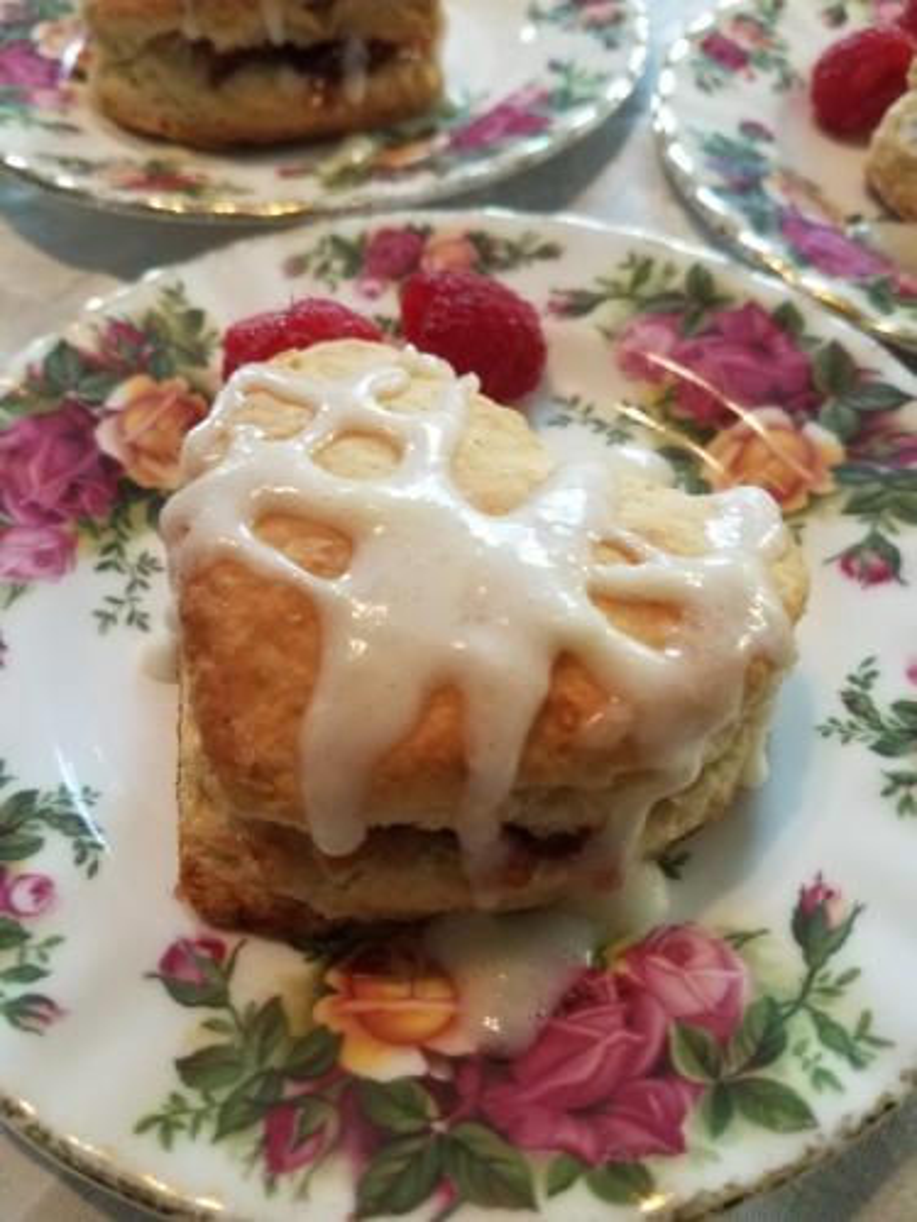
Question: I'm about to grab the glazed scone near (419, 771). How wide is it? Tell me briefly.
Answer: The real width of the glazed scone near (419, 771) is roughly 2.8 in.

